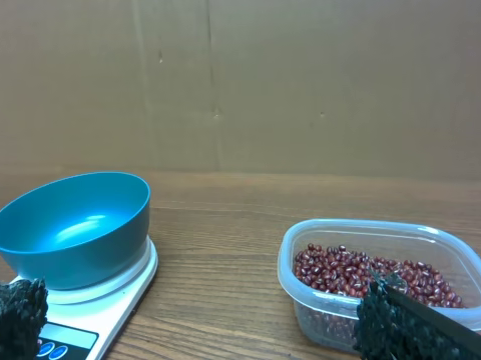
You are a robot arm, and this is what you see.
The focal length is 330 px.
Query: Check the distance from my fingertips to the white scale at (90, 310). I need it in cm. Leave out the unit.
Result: 26.8
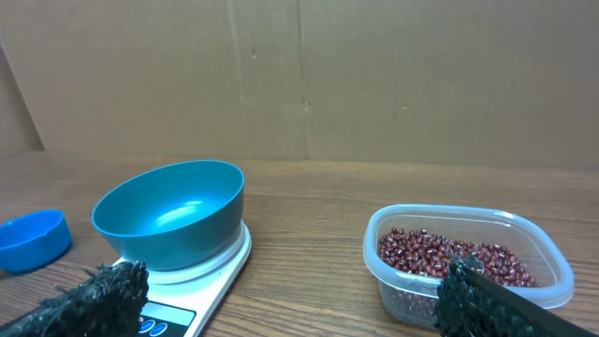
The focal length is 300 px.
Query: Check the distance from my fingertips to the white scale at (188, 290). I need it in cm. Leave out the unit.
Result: 26.6
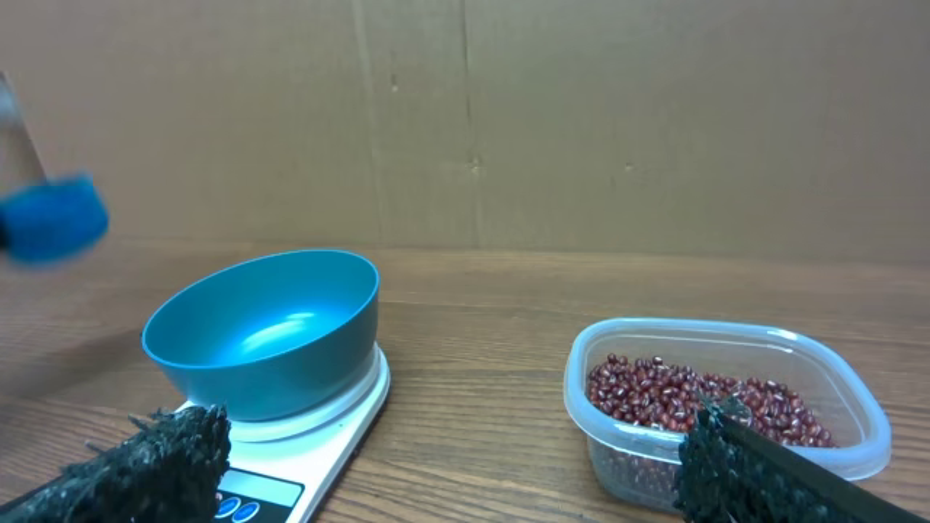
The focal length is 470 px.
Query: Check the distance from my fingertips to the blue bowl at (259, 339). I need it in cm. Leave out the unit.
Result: 36.3
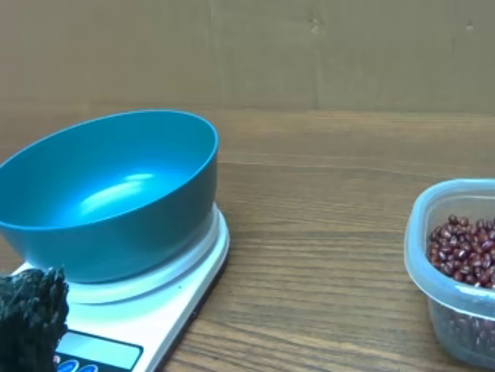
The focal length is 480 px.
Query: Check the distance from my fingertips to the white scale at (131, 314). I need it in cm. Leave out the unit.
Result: 26.6
